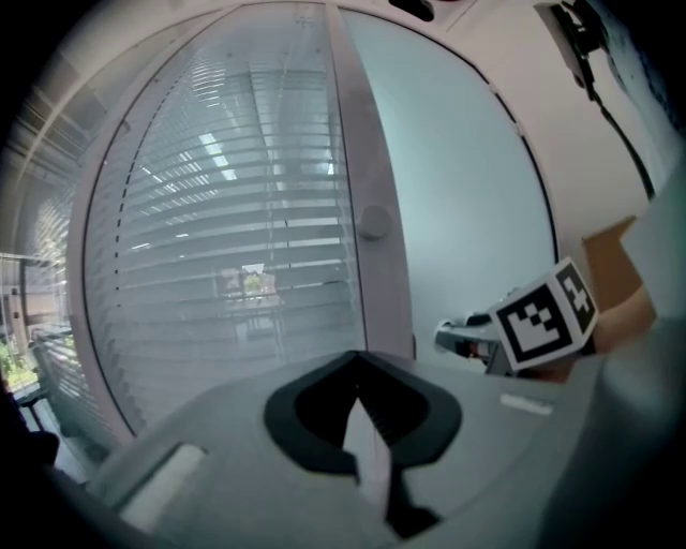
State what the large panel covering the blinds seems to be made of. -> It seems to be made of clear glass.
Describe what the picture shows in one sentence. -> A fisheye view over a gripper shows a glass panel with horizontal blinds, a frosted pale panel beside it, and a black-and-white marker cube on the right.
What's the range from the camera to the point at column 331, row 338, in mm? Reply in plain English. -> Approximately 148 millimeters.
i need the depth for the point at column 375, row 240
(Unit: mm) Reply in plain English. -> Around 147 millimeters.
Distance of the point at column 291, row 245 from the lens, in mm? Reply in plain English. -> Estimated at 141 millimeters.
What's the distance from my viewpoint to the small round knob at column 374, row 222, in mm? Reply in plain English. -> Depth: 138 millimeters.
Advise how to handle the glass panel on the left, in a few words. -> Gently, without knocking the glass.
